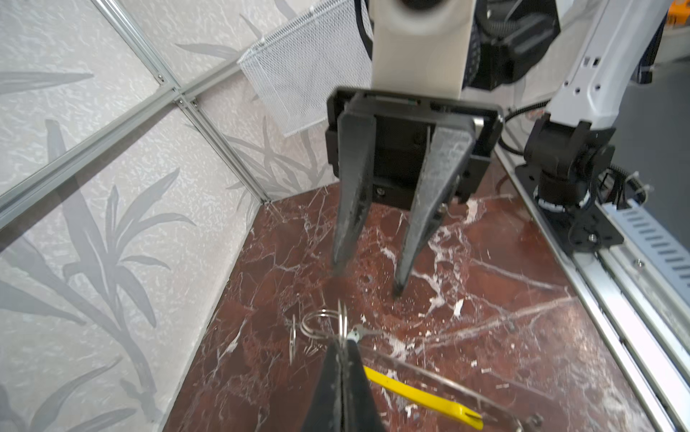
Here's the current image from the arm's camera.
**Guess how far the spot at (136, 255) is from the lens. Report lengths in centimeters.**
51.6

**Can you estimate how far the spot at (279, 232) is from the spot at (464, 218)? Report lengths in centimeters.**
48.1

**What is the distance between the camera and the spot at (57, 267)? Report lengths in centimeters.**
40.6

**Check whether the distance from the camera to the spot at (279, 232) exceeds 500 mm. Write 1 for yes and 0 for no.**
1

